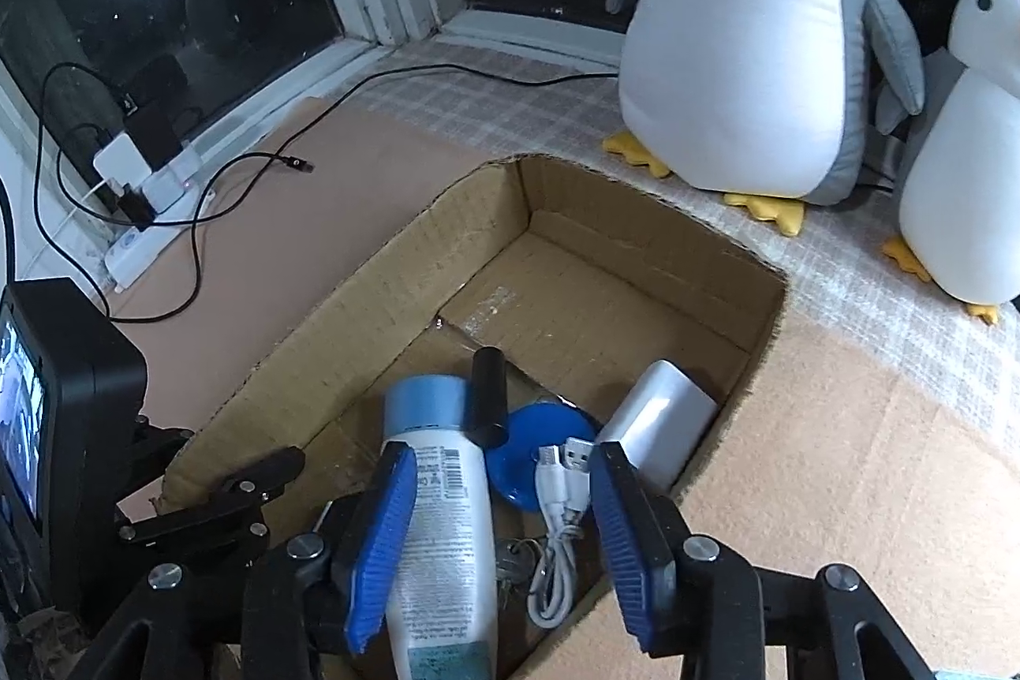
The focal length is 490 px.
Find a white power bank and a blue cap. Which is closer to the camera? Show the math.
White power bank: at (667, 412), depth ≈ 18.9 cm
Blue cap: at (422, 401), depth ≈ 21.5 cm
Depths: 18.9 < 21.5
Answer: white power bank
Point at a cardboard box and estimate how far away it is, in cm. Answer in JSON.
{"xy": [554, 263], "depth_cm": 27.8}
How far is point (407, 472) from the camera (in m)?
0.112
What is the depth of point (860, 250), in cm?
25.6
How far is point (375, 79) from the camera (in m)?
0.480
